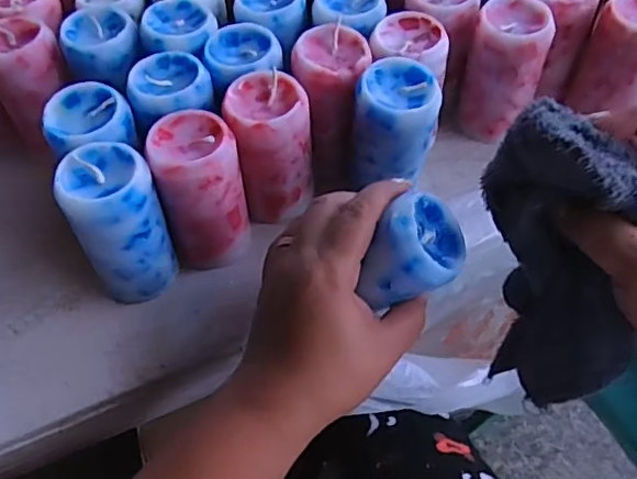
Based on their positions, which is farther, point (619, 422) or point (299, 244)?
point (619, 422)

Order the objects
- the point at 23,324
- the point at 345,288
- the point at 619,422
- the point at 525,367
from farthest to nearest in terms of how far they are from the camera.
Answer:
the point at 619,422 → the point at 23,324 → the point at 525,367 → the point at 345,288

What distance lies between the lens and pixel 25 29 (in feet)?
1.365

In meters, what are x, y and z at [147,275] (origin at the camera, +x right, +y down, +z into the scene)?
(-0.103, 0.022, 0.372)

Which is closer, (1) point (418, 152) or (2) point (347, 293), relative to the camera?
(2) point (347, 293)

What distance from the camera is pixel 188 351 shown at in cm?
37.4

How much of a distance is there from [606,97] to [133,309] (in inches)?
13.92

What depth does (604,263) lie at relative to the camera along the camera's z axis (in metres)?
0.282

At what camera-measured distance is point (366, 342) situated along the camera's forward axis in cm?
29.6

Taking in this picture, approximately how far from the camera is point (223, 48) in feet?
1.307

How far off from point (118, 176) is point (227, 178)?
0.197 ft

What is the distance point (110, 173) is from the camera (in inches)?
13.25

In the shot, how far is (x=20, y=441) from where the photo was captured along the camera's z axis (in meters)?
0.350

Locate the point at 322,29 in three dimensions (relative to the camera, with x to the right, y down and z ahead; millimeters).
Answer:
(2, -136, 396)

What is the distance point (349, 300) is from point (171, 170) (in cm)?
12.3

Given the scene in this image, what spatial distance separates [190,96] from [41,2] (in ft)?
0.516

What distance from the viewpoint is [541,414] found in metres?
1.097

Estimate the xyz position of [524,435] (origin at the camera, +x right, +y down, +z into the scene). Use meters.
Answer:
(0.364, 0.347, 1.088)

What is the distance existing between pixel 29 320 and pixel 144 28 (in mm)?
201

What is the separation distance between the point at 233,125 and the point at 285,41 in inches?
3.58

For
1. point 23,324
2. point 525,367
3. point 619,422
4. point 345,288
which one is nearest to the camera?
point 345,288

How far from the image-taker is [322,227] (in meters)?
0.315

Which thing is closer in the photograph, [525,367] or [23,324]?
[525,367]
